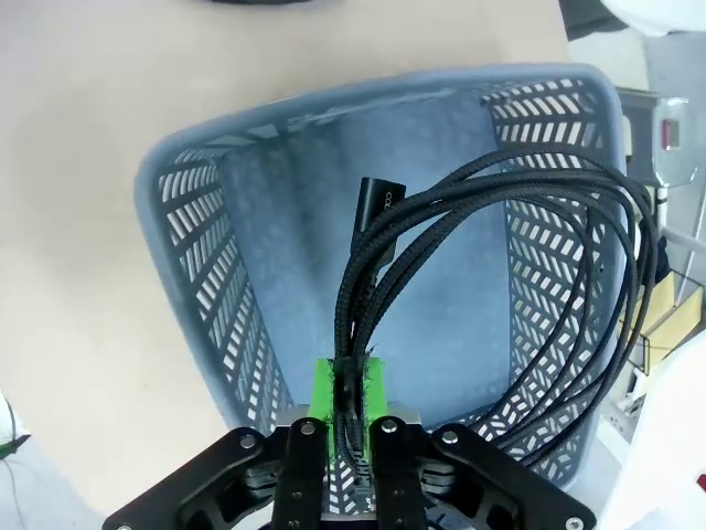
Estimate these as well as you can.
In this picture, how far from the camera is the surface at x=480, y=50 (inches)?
10.0 in.
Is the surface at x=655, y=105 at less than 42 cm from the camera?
Nope.
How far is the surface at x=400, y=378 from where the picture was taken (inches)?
13.2 in.
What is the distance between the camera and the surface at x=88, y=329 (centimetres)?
27.6 cm.
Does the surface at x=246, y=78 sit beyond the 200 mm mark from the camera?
Yep.
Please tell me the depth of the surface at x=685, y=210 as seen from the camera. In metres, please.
1.410 m.
